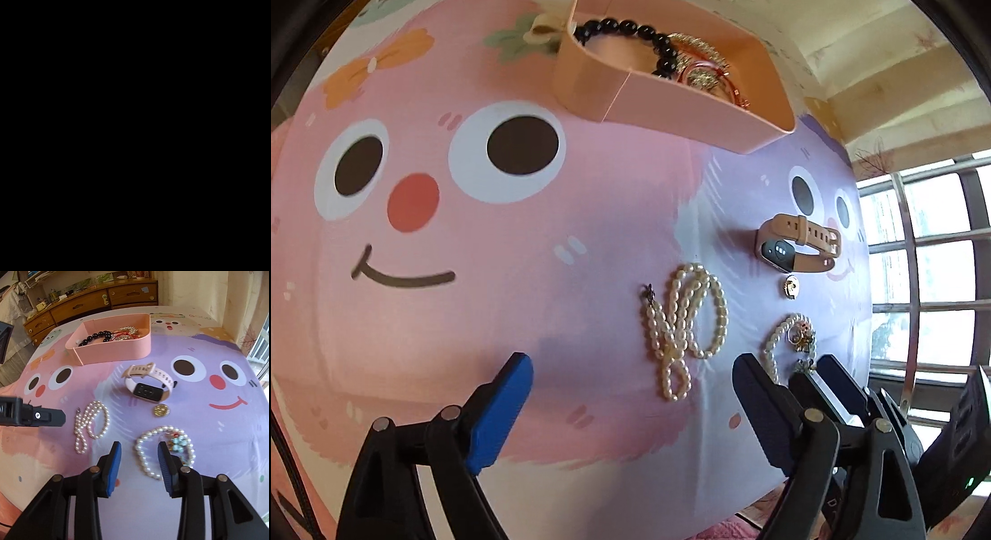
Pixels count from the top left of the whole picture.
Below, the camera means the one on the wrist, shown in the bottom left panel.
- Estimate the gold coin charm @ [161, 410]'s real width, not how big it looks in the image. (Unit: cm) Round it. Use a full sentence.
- A grasp on the gold coin charm @ [161, 410] requires a jaw opening of about 2 cm.
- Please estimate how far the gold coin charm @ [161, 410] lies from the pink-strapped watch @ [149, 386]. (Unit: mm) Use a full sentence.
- distance from the gold coin charm @ [161, 410] to the pink-strapped watch @ [149, 386] is roughly 41 mm
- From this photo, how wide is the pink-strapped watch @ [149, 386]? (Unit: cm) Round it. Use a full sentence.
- The pink-strapped watch @ [149, 386] is approximately 7 cm in width.
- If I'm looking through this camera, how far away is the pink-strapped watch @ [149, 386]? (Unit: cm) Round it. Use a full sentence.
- The depth of the pink-strapped watch @ [149, 386] is 19 cm.
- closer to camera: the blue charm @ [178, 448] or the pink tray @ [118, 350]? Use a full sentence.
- The nearer to the camera, of the blue charm @ [178, 448] and the pink tray @ [118, 350], is the blue charm.
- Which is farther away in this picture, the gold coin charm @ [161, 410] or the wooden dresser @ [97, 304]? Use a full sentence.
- Of the gold coin charm @ [161, 410] and the wooden dresser @ [97, 304], the one with the larger depth is the wooden dresser.
